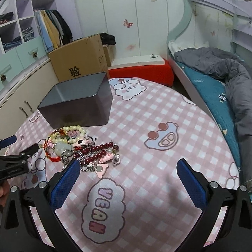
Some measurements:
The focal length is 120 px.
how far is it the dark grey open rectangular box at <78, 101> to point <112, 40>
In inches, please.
The distance is about 54.0 inches.
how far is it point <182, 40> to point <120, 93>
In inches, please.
The distance is about 62.1 inches.
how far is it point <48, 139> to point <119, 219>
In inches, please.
The distance is about 7.8 inches.
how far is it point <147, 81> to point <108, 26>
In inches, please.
The distance is about 56.7 inches.
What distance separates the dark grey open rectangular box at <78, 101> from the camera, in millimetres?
Approximately 184 millimetres.
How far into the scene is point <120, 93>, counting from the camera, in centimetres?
That's 28.6 centimetres.
